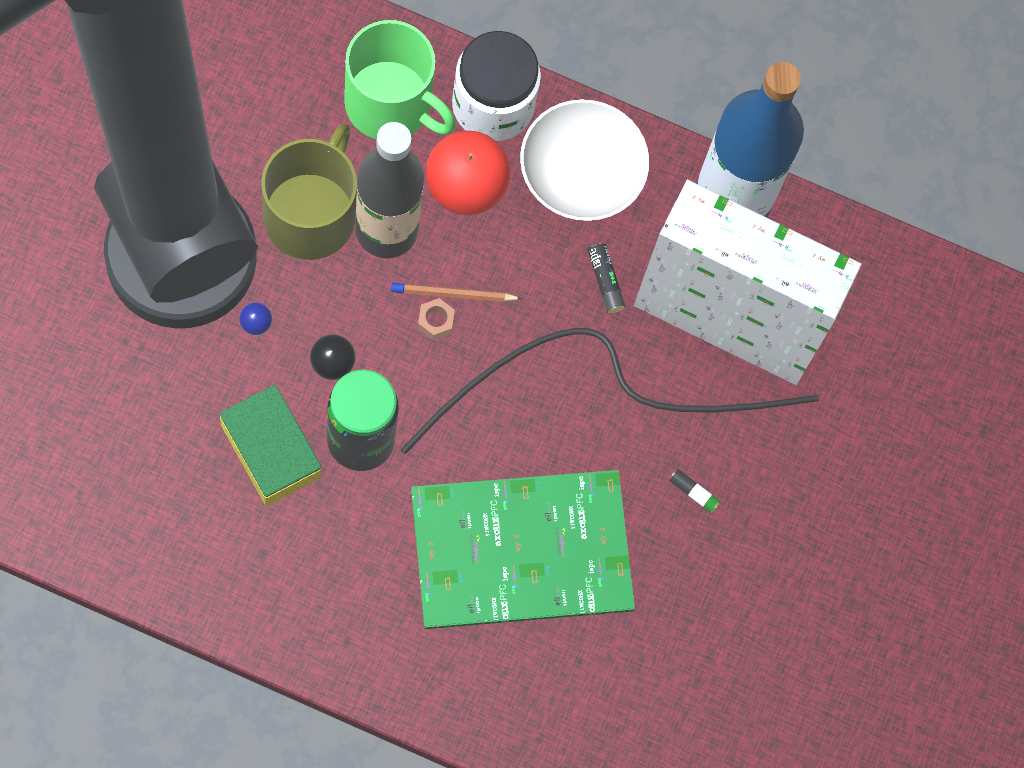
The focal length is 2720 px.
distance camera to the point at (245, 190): 2.59 m
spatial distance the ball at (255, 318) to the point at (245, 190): 0.14 m
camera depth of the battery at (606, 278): 2.58 m
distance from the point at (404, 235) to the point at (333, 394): 0.20 m
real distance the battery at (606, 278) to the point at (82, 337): 0.49 m
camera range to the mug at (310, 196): 2.59 m
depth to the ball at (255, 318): 2.53 m
